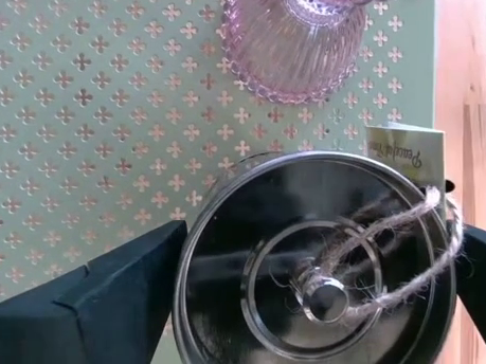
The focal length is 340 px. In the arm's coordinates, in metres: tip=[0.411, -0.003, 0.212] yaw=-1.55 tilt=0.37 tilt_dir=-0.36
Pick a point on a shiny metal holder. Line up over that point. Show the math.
Shiny metal holder: pixel (300, 265)
Where the gripper would land: (321, 231)
Offset right in the picture ~ -0.010 m
Offset up in the picture ~ -0.005 m
Picture right, in the arm's axes = (cos(yaw), sin(yaw)) = (cos(-1.55), sin(-1.55)) = (0.021, -1.000)
Picture up, in the arm's axes = (-sin(yaw), cos(yaw)) = (1.000, 0.021)
Move = offset right * picture right + offset up * picture up = -0.010 * (0.021, -1.000) + (-0.005) * (1.000, 0.021) = (-0.005, 0.010) m
Goal = tip + move = (0.411, -0.003) + (-0.005, 0.010) = (0.406, 0.007) m
Length of the move = sqrt((-0.005)**2 + 0.010**2) = 0.011 m
Lined up before the move (within 0.02 m)? 0.011 < 0.02, so yes
